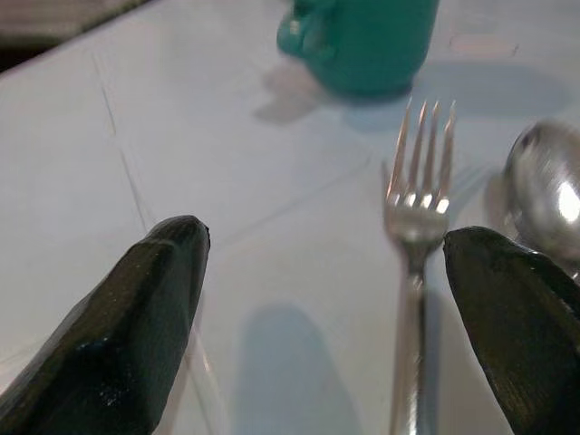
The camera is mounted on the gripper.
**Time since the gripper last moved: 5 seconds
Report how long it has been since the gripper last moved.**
It has been 5 seconds since the gripper last moved.

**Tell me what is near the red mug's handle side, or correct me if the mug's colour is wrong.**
The mug is green, not red.

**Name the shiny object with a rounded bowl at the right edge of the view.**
It is a metal spoon.

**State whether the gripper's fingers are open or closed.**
The gripper's fingers are open.

**Next, the distance between the point at [302, 259] and the fork at [416, 236]. I need it in m. Format: JSON**
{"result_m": 0.043}

